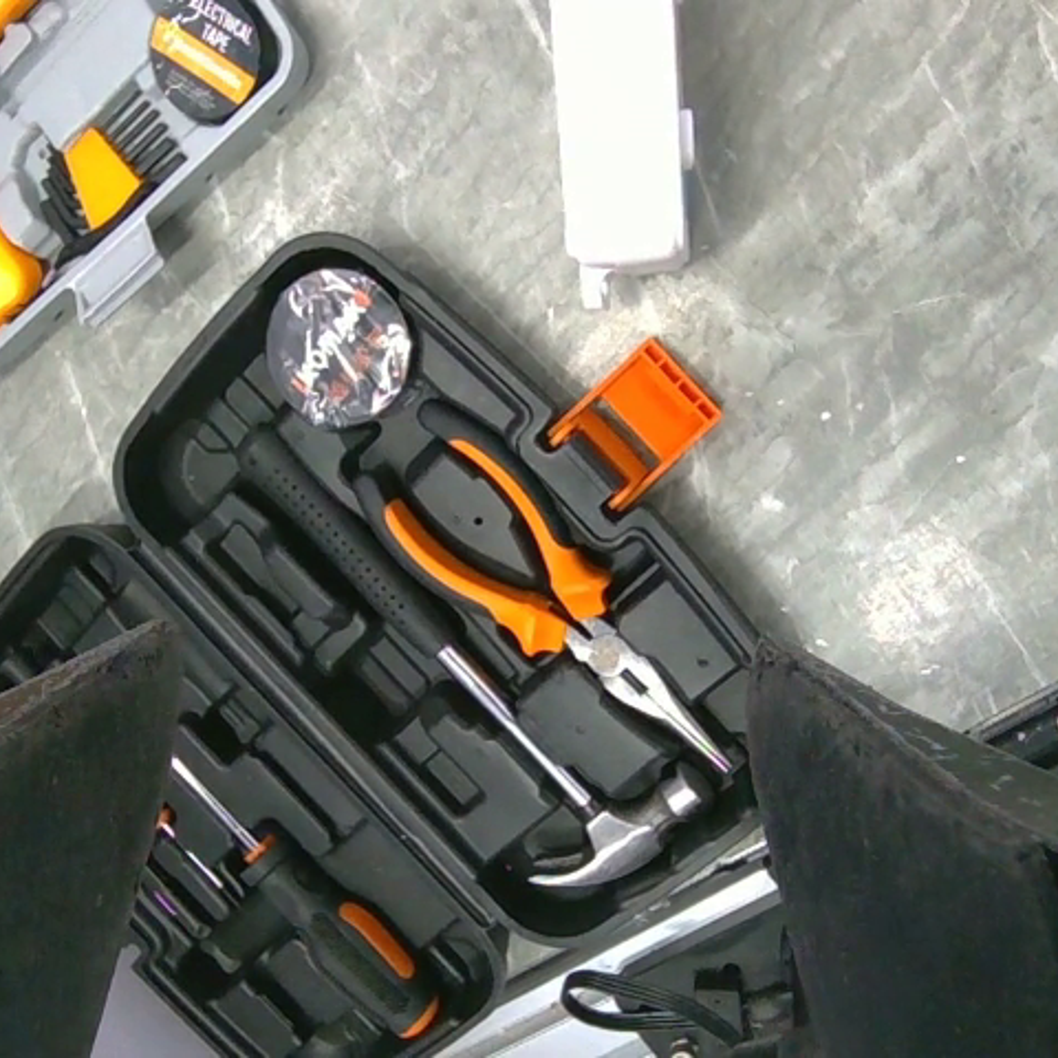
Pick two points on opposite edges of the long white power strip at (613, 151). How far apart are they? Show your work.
True span ≈ 3.3 cm
Opposite edges: (561, 155), (693, 146)
Span in pixels = √((693 - 561)² + (155 - 146)²) = 132 px
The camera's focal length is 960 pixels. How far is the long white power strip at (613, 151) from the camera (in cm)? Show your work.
Distance from the camera = focal length × true span / span in pixels = 960 × 3.3 / 132 = 24.0 cm
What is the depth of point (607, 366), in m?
0.33
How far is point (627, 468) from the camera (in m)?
0.32
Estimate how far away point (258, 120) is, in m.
0.33
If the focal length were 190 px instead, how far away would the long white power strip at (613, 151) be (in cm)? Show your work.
Distance from the camera = focal length × true span / span in pixels = 190 × 3.3 / 132 = 4.8 cm
